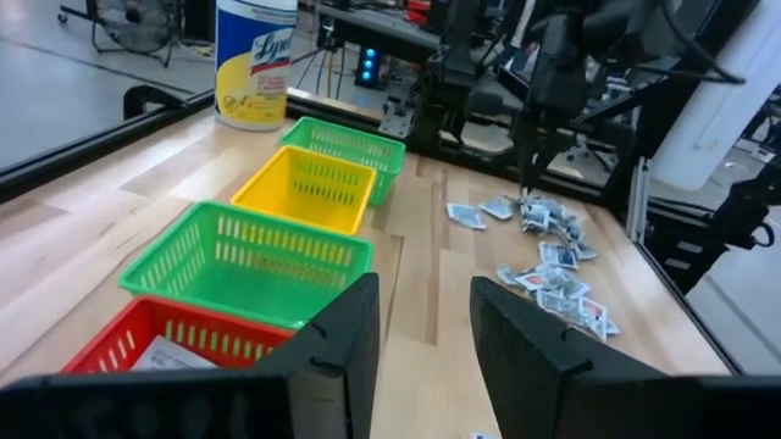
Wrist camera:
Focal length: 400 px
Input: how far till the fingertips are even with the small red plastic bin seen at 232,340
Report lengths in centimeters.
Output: Still 10.6 centimeters.
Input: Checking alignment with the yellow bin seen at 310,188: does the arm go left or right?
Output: Left.
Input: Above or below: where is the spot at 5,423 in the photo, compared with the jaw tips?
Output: In the photo, the spot at 5,423 is below the jaw tips.
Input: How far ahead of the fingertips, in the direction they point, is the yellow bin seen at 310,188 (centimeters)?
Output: About 37.1 centimeters, forward only.
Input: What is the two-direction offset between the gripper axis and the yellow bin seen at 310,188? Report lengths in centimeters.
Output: The sideways and vertical offset from the gripper's axis to the yellow bin seen at 310,188 is 11.3 centimeters to the left and 6.9 centimeters down.
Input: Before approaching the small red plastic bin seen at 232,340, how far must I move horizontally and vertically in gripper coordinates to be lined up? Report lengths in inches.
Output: It's 4.3 inches to the left and 3.7 inches down.
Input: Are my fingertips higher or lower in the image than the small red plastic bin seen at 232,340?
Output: In the image, the fingertips appear higher than the small red plastic bin seen at 232,340.
